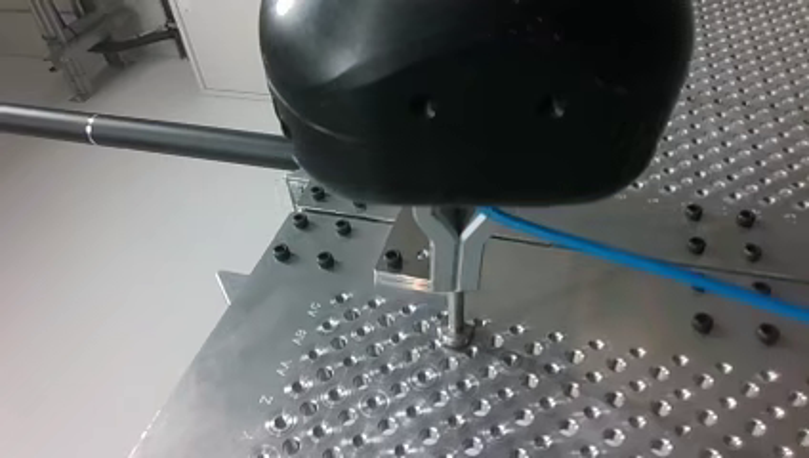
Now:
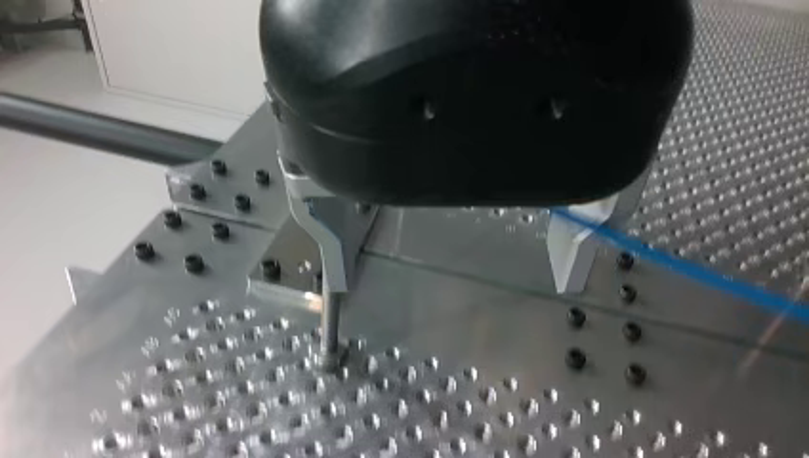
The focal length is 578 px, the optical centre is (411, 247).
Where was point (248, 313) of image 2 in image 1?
[379, 302]
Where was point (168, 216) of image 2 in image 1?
[296, 218]
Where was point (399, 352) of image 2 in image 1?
[523, 329]
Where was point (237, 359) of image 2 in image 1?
[376, 344]
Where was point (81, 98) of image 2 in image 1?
[183, 104]
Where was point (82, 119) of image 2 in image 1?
[205, 133]
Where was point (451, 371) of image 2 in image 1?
[576, 344]
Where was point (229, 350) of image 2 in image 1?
[368, 335]
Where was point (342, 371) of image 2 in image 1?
[471, 349]
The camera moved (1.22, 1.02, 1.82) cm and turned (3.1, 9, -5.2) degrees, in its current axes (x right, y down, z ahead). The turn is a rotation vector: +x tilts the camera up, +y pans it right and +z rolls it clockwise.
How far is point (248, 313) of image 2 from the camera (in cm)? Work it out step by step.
Same point in image 1: (379, 302)
Lens distortion: small
Without the rotation = (379, 302) rotated by (-3.1, -9, 5.2) degrees = (279, 328)
Parallax in x = 279 - 248 = 31 px
Pixels from centre = 279 - 411 = -132 px
Depth = (focal length * move right - pixels from centre * move ahead) / parallax = (578 * 1.22 - (-132) * 1.82) / 31 = (705.16 - (-240.24)) / 31 = 945.4 / 31 = 30.5 cm
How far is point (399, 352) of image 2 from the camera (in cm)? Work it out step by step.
Same point in image 1: (523, 329)
Lens distortion: small
Without the rotation = (523, 329) rotated by (-3.1, -9, 5.2) degrees = (422, 365)
Parallax in x = 422 - 399 = 23 px
Pixels from centre = 422 - 411 = 11 px
Depth = (focal length * move right - pixels from centre * move ahead) / parallax = (578 * 1.22 - 11 * 1.82) / 23 = (705.16 - 20.02) / 23 = 685.14 / 23 = 29.8 cm
